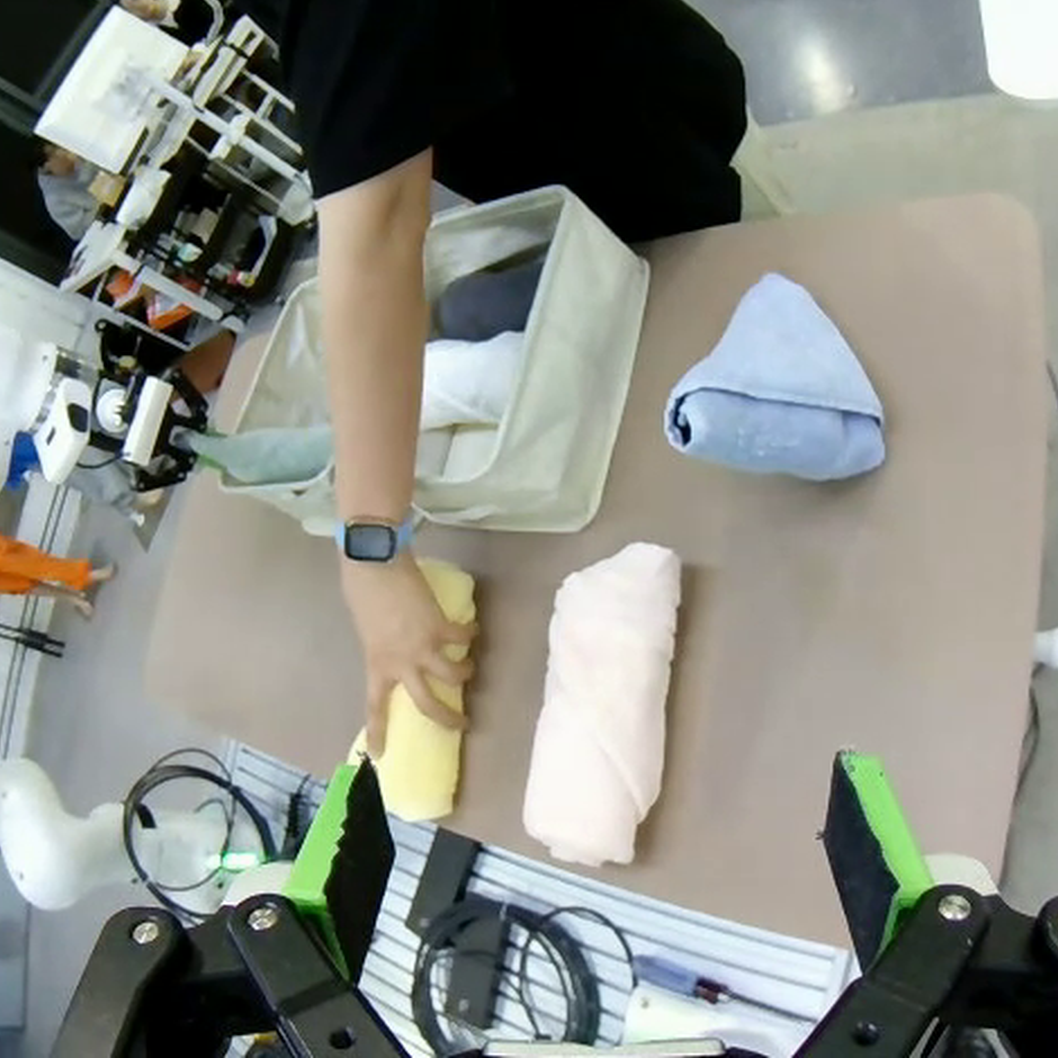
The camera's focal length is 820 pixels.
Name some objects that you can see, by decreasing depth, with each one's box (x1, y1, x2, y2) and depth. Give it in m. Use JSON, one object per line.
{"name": "white table", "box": [36, 7, 189, 173], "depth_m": 2.674}
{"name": "green towel", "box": [185, 425, 333, 486], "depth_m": 0.822}
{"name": "dark gray towel", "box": [432, 254, 545, 342], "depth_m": 0.777}
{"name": "white towel", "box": [421, 331, 524, 430], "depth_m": 0.738}
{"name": "screwdriver", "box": [633, 954, 797, 1020], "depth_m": 0.695}
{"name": "smartwatch", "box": [335, 515, 414, 563], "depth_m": 0.615}
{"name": "white rolled towel", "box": [524, 543, 680, 867], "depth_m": 0.569}
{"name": "blue folded towel", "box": [666, 275, 885, 482], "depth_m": 0.515}

